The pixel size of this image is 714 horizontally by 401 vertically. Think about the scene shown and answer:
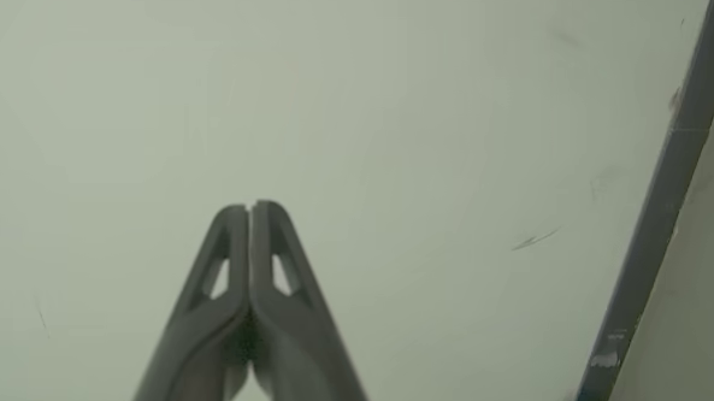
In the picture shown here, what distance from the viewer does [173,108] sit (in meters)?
0.706

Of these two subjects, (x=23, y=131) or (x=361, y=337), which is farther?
(x=361, y=337)

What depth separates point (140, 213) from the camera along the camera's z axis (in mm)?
766

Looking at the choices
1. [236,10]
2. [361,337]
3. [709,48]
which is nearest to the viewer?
[236,10]

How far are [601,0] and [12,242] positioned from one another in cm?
77.8

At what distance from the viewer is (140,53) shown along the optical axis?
0.668 m

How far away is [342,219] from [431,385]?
349mm

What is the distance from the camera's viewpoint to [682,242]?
2.873 ft

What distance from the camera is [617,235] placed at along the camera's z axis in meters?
0.890

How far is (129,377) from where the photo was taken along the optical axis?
0.896 meters

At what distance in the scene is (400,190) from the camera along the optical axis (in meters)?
0.806

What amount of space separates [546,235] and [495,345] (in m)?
0.196

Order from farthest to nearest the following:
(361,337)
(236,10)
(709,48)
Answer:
(361,337) > (709,48) > (236,10)

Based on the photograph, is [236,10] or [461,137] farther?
[461,137]

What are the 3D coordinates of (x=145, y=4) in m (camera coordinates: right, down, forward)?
(-0.233, -0.219, 0.644)

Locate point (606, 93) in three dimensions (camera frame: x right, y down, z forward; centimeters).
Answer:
(28.2, -12.3, 78.6)

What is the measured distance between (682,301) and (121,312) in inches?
30.10

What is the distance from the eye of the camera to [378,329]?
3.005ft

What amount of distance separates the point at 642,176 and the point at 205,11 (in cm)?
58.2

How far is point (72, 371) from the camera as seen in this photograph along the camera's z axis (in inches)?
34.28

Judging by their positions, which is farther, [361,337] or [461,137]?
[361,337]

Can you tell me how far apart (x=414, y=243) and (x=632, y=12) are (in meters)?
0.356

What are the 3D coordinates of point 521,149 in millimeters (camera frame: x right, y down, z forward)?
(196, -61, 804)
